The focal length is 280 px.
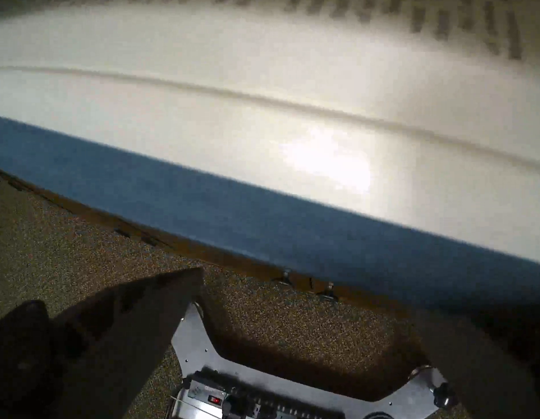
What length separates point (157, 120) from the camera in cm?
7.8

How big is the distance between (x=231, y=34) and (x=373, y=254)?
7.2 cm

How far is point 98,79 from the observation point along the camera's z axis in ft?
0.27

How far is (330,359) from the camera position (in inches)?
28.84

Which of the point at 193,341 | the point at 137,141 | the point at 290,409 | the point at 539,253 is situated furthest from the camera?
the point at 193,341

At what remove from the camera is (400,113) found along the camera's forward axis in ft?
0.21

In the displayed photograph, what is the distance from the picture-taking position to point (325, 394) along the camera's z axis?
0.62m

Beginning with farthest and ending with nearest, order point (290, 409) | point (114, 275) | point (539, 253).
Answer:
point (114, 275) → point (290, 409) → point (539, 253)

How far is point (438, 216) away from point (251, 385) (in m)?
0.73

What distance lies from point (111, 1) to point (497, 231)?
0.456ft

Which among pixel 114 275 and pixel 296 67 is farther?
pixel 114 275

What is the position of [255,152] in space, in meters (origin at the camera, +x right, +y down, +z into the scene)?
(-0.004, -0.015, 0.072)

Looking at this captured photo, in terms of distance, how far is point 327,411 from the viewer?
60.7 cm

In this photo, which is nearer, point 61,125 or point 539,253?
point 539,253

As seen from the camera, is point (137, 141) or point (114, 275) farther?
point (114, 275)

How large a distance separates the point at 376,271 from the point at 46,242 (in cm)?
126.7

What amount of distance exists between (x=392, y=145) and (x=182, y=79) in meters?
0.06

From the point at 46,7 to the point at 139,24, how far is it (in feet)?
0.20

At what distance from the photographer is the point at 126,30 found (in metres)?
0.08

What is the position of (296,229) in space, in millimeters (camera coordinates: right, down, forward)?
(7, 6, 77)

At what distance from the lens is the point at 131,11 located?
0.270 ft

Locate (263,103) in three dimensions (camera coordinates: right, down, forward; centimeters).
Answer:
(-0.2, -2.8, 7.1)

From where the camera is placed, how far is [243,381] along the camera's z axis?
0.66 m
